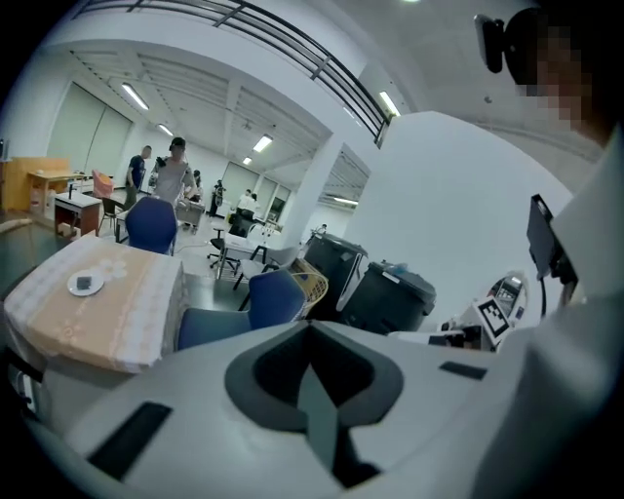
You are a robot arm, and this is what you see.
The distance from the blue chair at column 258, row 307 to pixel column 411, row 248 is 1.66 metres.
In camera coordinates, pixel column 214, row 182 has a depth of 4.59 metres.
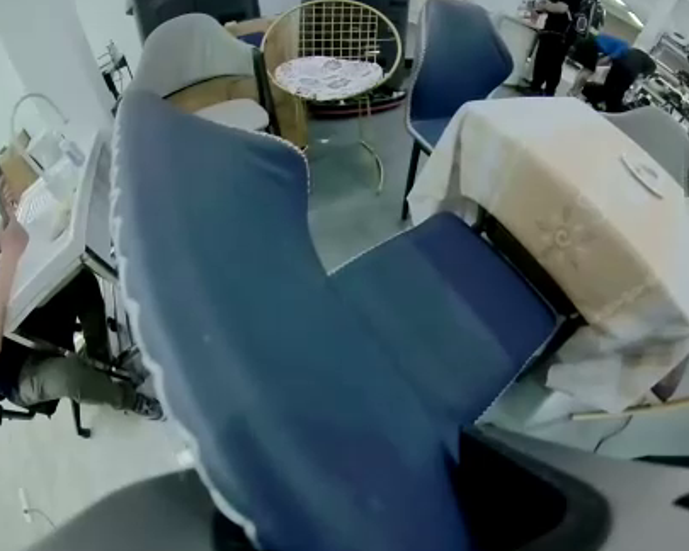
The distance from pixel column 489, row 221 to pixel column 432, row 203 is 0.17 metres.
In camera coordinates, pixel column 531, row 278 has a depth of 0.47 metres.
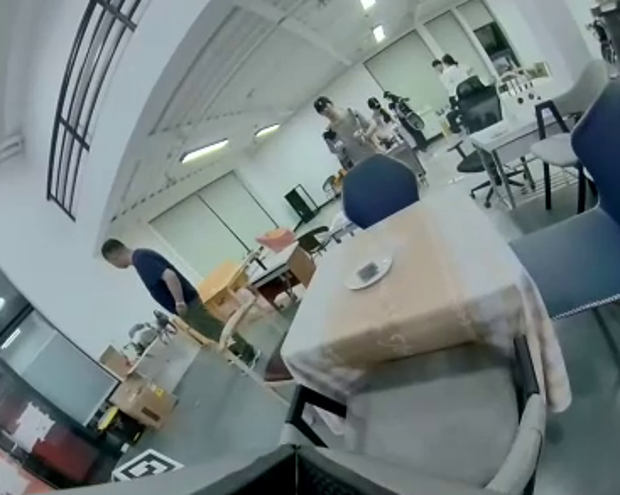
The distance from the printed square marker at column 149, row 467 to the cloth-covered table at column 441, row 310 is 0.54 metres.
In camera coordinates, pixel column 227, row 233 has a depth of 5.66 metres.
